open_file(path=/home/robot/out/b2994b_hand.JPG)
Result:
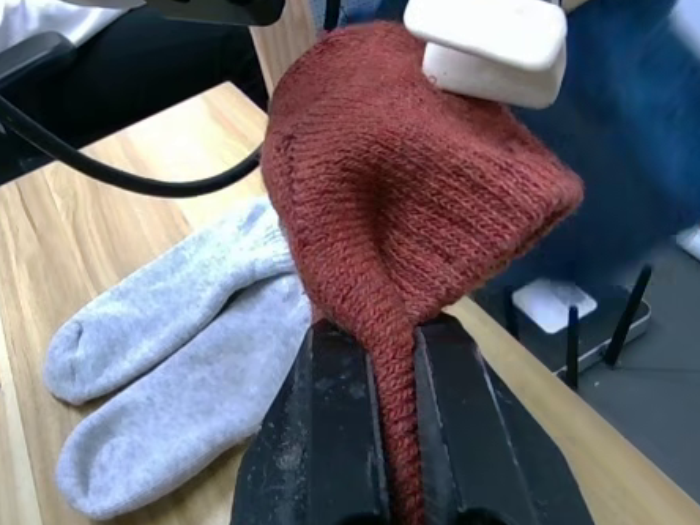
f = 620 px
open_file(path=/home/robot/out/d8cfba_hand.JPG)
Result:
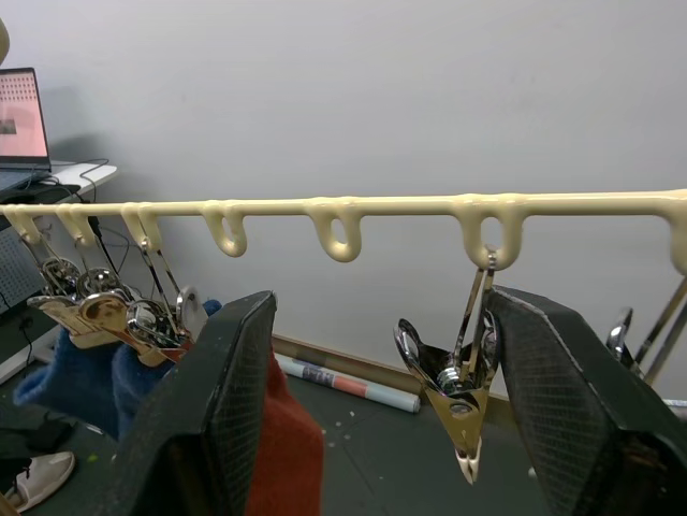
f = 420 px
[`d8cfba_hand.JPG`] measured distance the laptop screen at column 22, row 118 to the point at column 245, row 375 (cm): 119
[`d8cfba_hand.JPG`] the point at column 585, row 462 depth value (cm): 6
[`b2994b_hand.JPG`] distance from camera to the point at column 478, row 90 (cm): 9
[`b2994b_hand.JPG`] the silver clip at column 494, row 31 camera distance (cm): 9
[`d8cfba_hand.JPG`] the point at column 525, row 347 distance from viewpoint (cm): 8
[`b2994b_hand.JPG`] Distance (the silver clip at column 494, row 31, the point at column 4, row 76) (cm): 88
